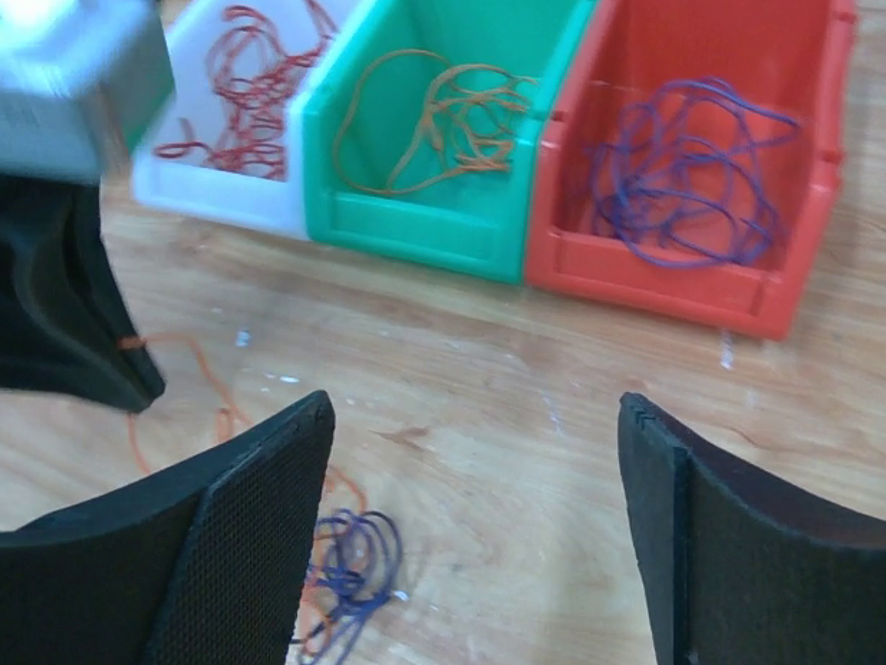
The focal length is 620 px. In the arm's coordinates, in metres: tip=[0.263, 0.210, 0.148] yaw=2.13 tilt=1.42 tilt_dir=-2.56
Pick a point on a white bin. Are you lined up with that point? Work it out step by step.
White bin: pixel (254, 203)
Where the gripper would land if lowered straight down: (534, 538)
Offset right in the image: about -0.144 m
Offset up in the image: about 0.171 m
Image right, in the arm's axes = (cos(yaw), sin(yaw)) = (cos(2.13), sin(2.13)) = (-0.531, 0.848)
Image up, in the arm's axes = (-sin(yaw), cos(yaw)) = (-0.848, -0.531)
Move = offset right * image right + offset up * image up = -0.144 * (-0.531, 0.848) + 0.171 * (-0.848, -0.531) = (-0.069, -0.213) m
Target = tip + move = (0.263, 0.210) + (-0.069, -0.213) = (0.194, -0.003) m
Length of the move = sqrt((-0.069)^2 + (-0.213)^2) = 0.224 m
Lined up (within 0.02 m)? 0.224 >= 0.02, so no
